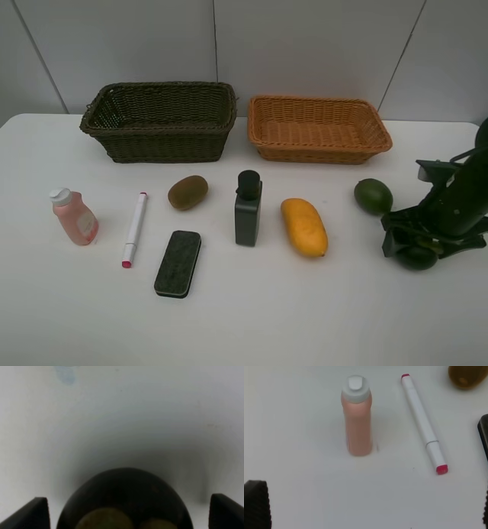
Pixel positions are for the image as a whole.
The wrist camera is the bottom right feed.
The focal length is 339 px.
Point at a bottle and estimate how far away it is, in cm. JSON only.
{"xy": [358, 422], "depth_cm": 37.3}
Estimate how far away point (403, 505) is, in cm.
39.5
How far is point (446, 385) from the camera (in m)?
0.502
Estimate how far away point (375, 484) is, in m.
0.411
